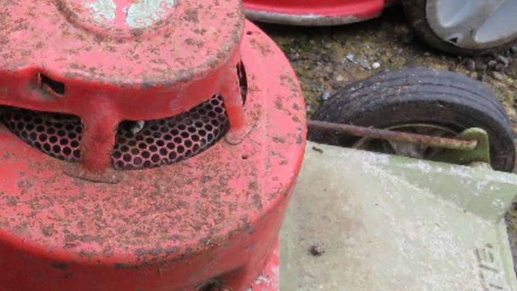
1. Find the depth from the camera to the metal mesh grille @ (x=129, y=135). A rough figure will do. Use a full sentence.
The z-distance from the camera to the metal mesh grille @ (x=129, y=135) is 61 cm.
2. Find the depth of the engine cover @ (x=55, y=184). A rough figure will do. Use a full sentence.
The z-distance from the camera to the engine cover @ (x=55, y=184) is 59 cm.
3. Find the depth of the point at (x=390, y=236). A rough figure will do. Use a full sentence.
The z-distance from the camera to the point at (x=390, y=236) is 95 cm.
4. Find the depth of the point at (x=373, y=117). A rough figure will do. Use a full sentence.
The z-distance from the camera to the point at (x=373, y=117) is 103 cm.
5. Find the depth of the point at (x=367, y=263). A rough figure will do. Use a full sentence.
The z-distance from the camera to the point at (x=367, y=263) is 93 cm.
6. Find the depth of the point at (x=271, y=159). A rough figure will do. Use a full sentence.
The z-distance from the camera to the point at (x=271, y=159) is 62 cm.
